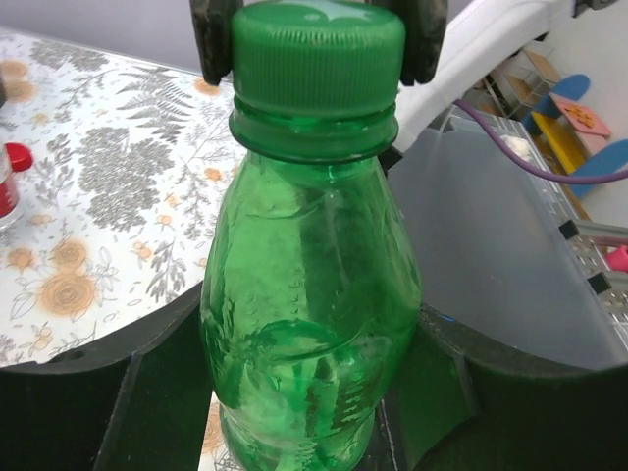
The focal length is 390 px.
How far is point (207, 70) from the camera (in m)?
0.061
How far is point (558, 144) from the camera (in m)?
2.018
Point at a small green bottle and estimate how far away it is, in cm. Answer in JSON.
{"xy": [310, 303], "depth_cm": 8.1}
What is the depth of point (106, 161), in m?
0.441
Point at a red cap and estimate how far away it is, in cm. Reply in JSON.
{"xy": [21, 156], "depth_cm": 39.4}
